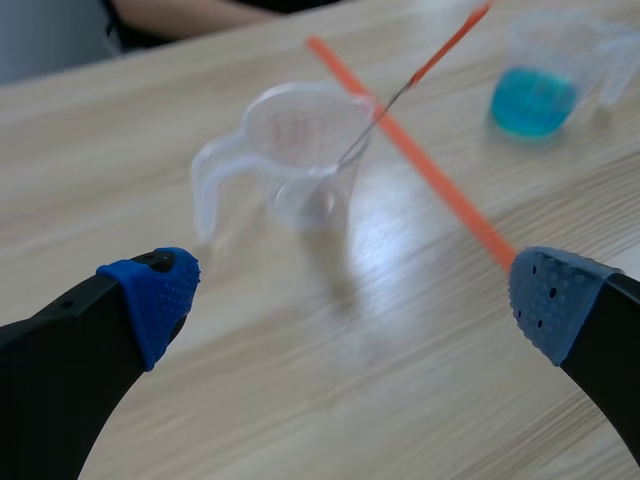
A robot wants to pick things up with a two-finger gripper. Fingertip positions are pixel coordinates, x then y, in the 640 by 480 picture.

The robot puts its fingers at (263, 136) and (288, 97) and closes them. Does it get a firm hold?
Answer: No

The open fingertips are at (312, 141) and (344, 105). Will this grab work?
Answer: Yes

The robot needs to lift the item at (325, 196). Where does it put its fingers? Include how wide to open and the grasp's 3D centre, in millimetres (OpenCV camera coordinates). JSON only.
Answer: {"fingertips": [[284, 217], [309, 163]], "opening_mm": 55, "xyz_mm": [-18, -44, 293]}

